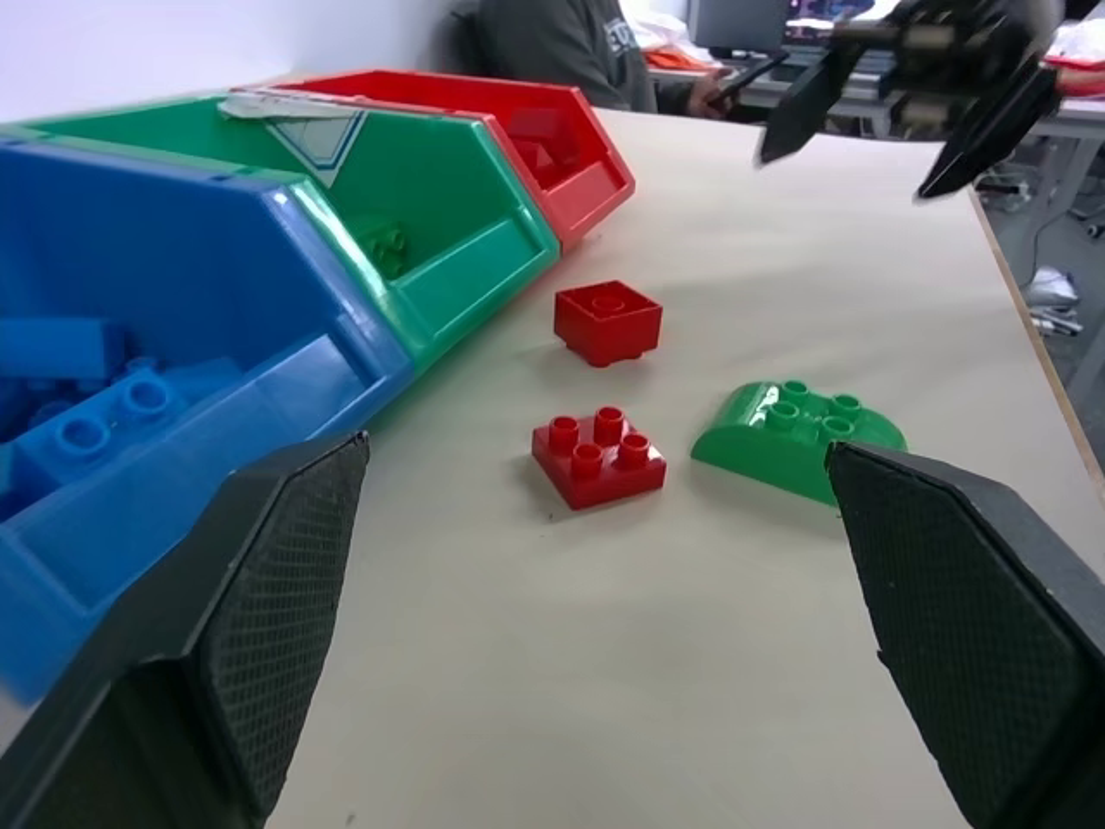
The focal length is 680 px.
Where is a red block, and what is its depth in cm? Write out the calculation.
Pixel: (596, 458)
Edges: (544, 470), (649, 442)
Size in pixels = √((649 − 544)² + (470 − 442)²) = 109 px
Actual size ≈ 3.8 cm
Depth = focal length × actual size ÷ size in pixels = 680 × 3.8 ÷ 109 = 23.7 cm
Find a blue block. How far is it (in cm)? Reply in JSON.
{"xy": [97, 344], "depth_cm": 20.7}
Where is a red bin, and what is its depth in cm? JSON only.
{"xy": [546, 128], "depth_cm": 35.0}
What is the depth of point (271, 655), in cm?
6.8
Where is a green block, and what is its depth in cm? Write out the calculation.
Pixel: (772, 430)
Edges: (785, 489), (817, 394)
Size in pixels = √((817 − 785)² + (489 − 394)²) = 100 px
Actual size ≈ 3.7 cm
Depth = focal length × actual size ÷ size in pixels = 680 × 3.7 ÷ 100 = 25.2 cm
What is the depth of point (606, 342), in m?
0.298
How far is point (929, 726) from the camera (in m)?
0.075
